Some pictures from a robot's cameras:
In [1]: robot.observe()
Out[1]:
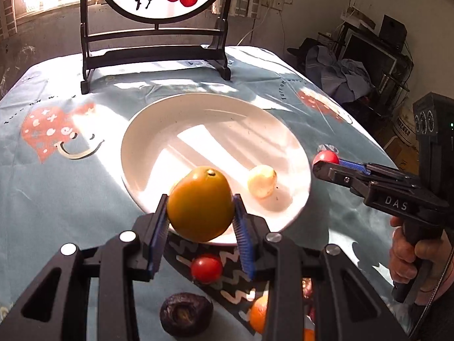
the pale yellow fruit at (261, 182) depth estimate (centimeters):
22
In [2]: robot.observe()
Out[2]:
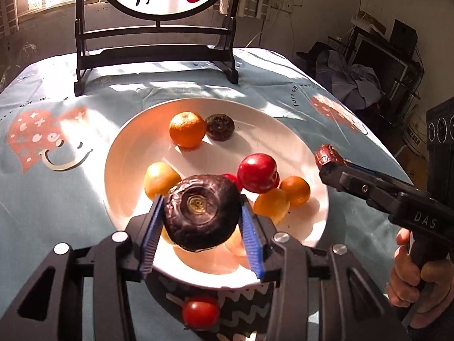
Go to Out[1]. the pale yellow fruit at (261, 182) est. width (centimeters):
4
